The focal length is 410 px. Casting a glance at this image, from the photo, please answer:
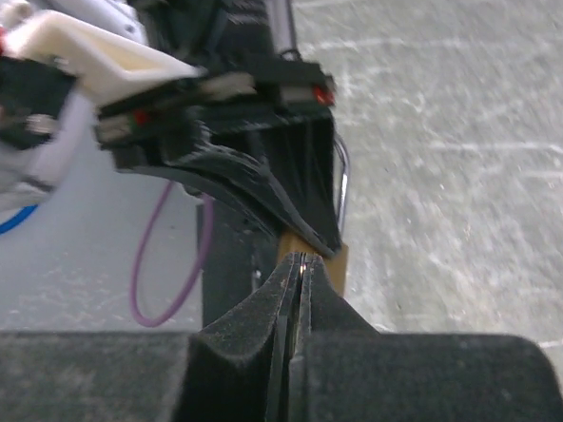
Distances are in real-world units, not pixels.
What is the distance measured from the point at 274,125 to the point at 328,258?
94 millimetres

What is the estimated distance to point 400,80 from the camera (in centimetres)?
43.8

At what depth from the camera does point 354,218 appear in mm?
389

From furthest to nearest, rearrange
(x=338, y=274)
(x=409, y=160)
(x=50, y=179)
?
1. (x=409, y=160)
2. (x=338, y=274)
3. (x=50, y=179)

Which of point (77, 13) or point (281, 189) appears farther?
point (77, 13)

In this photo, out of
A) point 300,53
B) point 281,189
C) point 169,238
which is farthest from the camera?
point 300,53

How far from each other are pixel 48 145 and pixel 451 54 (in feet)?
1.376

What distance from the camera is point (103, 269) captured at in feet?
1.556

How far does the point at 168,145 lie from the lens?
0.516 ft

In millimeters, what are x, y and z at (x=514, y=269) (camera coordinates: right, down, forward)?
(188, 47, 316)

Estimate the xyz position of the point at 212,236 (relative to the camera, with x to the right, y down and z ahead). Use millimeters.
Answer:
(-70, 26, 435)

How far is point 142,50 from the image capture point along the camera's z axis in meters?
0.138

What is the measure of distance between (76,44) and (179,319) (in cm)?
32.7

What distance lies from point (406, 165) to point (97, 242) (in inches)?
14.06

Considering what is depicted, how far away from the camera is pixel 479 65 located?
409 mm

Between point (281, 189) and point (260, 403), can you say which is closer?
point (260, 403)

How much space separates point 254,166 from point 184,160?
0.028 metres

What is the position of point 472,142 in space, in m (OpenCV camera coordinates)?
(0.181, -0.065, 0.376)

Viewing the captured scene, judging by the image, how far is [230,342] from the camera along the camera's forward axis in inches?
2.80

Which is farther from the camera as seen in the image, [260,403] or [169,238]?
[169,238]

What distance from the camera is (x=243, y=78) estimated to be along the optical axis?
0.478 ft

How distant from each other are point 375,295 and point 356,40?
0.310 metres

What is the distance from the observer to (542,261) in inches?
12.20
